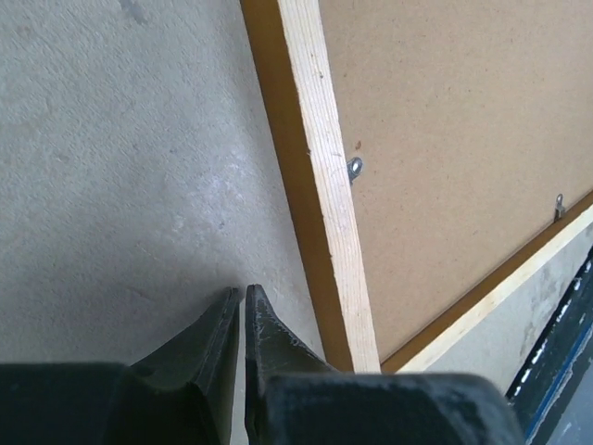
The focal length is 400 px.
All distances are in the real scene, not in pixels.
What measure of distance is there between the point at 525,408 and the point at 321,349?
270mm

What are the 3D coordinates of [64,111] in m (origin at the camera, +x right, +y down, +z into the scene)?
(-0.063, -0.030, 0.103)

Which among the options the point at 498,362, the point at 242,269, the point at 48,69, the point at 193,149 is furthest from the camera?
the point at 498,362

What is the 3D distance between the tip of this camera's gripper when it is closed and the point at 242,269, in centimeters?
0.9

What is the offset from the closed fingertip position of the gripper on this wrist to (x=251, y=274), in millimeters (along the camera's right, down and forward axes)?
(2, -6, 6)

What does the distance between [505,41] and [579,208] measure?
0.167m

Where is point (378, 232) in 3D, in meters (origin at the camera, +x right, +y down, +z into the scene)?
(0.037, 0.005, 0.187)

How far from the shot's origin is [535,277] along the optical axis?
31.2 centimetres

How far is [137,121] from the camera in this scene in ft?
0.379

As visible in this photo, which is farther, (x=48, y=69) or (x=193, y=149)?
(x=193, y=149)

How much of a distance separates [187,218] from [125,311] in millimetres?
37

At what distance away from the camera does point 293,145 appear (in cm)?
13.8

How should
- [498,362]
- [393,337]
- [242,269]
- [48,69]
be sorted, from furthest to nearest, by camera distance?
[498,362], [393,337], [242,269], [48,69]

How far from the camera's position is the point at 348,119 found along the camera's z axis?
0.525ft

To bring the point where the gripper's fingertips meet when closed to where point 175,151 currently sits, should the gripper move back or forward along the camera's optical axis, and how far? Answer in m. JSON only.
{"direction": "back", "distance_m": 0.022}

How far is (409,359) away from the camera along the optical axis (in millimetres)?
214

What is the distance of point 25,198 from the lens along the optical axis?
4.01 inches

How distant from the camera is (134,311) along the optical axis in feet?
0.419

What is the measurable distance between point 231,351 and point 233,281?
1.72 inches

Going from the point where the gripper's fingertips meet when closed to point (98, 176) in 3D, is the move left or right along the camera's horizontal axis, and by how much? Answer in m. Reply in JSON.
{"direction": "left", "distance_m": 0.038}

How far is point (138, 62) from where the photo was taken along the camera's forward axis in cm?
11.2

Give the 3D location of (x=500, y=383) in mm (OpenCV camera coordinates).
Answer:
(160, 126, 323)

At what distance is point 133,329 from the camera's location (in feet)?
0.423

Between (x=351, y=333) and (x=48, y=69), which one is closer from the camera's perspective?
(x=48, y=69)

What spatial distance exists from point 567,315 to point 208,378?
39.4cm

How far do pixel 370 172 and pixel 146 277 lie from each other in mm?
101

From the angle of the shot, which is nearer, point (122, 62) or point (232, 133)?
point (122, 62)
